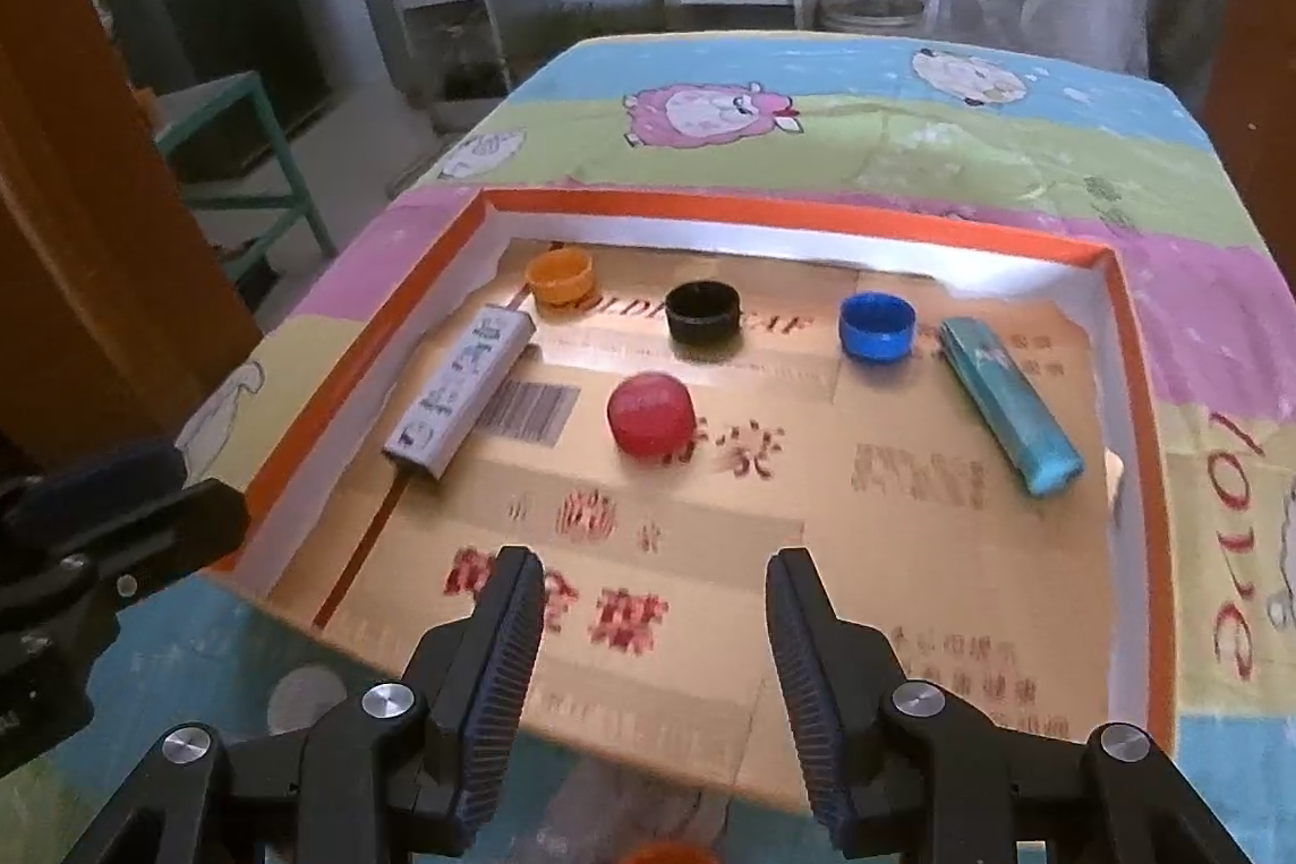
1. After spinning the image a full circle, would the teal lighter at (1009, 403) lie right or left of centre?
right
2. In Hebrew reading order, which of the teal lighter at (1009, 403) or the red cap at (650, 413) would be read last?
the red cap
